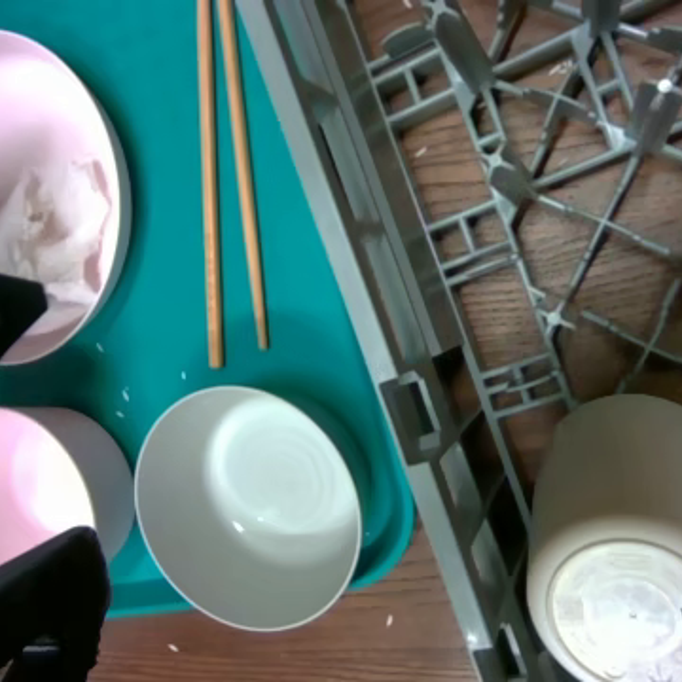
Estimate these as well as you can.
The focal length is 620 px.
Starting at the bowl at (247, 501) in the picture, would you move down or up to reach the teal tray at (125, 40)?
Up.
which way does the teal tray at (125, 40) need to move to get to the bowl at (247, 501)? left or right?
Right.
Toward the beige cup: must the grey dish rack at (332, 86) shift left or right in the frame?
Right.
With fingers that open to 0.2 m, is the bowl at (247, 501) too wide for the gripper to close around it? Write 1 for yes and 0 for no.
0
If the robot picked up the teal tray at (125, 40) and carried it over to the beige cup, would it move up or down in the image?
Down.
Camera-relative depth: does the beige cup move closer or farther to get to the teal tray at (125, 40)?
Farther.
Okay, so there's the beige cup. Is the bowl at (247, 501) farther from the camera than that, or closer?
Farther.
